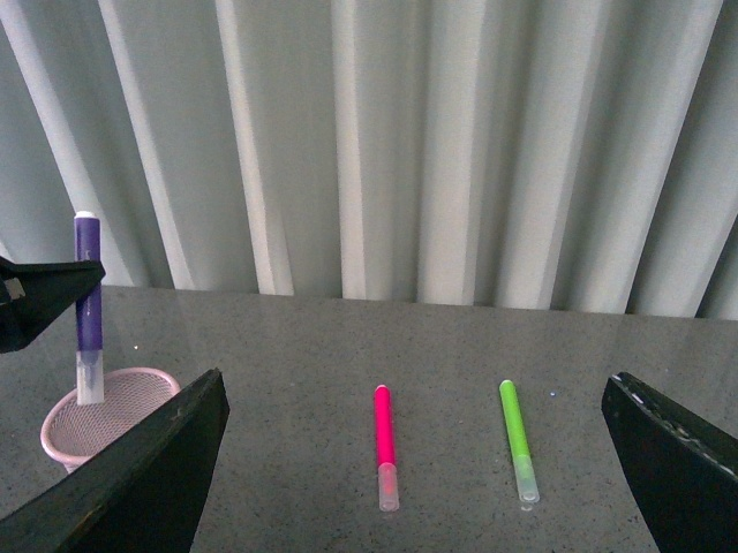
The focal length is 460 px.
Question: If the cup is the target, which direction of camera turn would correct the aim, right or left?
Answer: Left

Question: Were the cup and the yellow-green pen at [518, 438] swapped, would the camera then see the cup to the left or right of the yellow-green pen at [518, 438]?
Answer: Right

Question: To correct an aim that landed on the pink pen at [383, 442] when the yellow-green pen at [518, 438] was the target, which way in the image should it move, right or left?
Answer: Right

